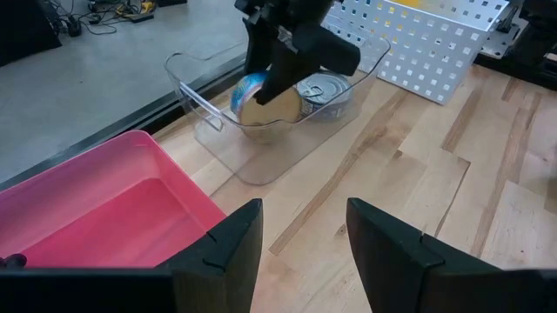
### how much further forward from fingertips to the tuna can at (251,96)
Still 9.3 inches.

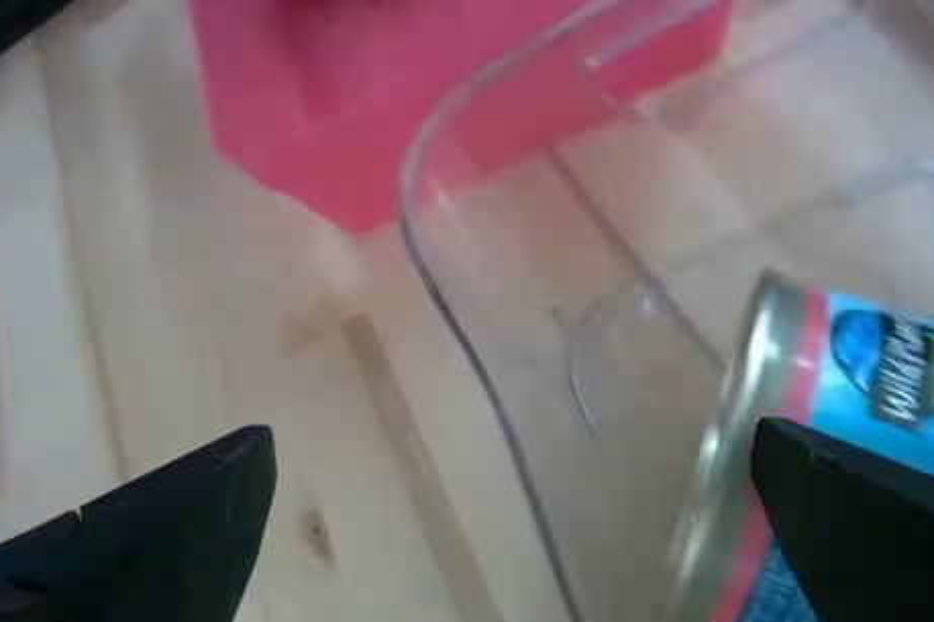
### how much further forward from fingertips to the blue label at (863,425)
Still 0.2 inches.

